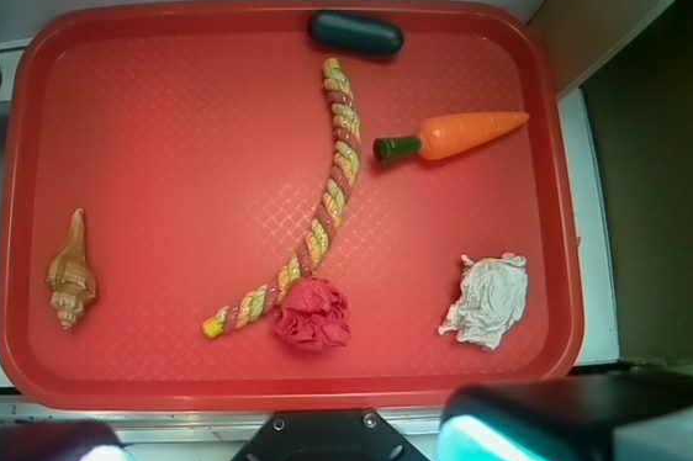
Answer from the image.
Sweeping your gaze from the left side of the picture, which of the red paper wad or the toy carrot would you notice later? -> the toy carrot
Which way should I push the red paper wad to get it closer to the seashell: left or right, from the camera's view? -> left
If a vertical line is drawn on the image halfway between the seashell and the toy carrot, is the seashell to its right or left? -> left
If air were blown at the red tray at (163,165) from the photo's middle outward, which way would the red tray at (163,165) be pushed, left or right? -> left
